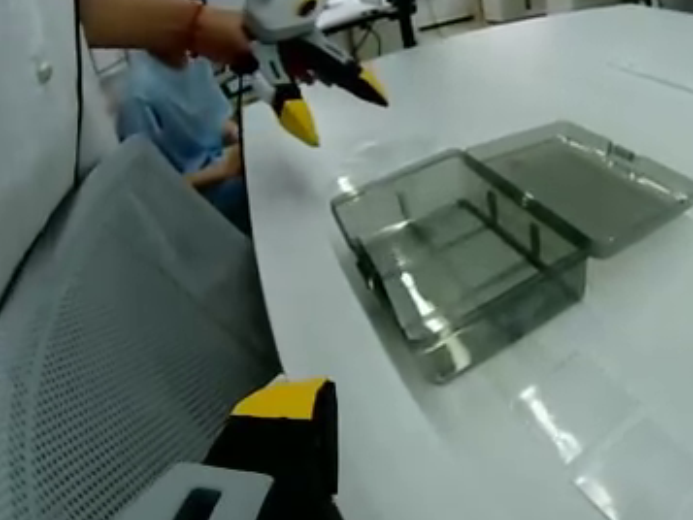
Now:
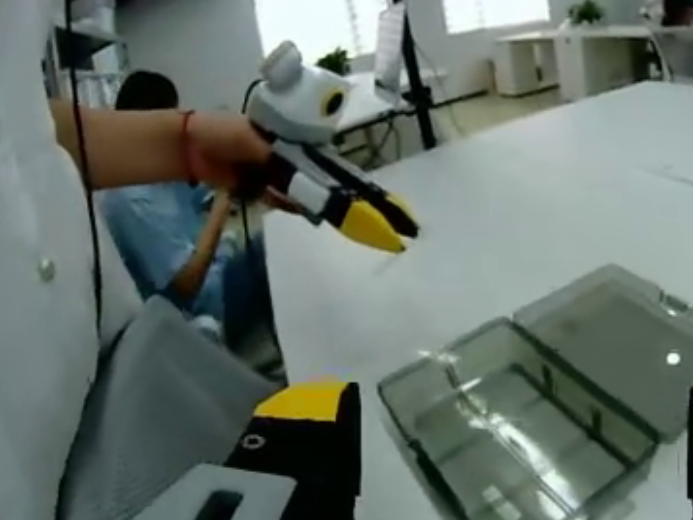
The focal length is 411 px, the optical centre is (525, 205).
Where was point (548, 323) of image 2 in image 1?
[497, 160]
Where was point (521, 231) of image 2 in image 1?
[486, 106]
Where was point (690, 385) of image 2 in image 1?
[628, 216]
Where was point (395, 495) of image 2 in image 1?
[335, 314]
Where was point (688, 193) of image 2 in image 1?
[651, 85]
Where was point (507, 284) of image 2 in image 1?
[467, 143]
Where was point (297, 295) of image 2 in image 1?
[270, 163]
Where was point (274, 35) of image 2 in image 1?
out of view
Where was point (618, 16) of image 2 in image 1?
out of view
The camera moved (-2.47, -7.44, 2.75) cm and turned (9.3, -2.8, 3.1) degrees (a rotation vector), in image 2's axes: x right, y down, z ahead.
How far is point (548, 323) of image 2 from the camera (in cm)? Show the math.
In image 1: (497, 160)
Lens distortion: small
With the camera's turn undone = (497, 160) rotated by (-9.3, 2.8, -3.1) degrees = (517, 228)
Shift in y = 228 - 323 = -95 px
Pixels from centre = 228 - 205 = 23 px
Depth = (focal length * move down - pixels from centre * move ahead) / shift = (411 * (-7.44) - 23 * 2.75) / (-95) = (-3057.84 - 63.25) / (-95) = -3121.09 / (-95) = 32.9 cm
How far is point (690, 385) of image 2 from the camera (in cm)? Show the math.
In image 1: (628, 216)
Lens distortion: too large to triangulate
Estimated depth ~ 24.6 cm
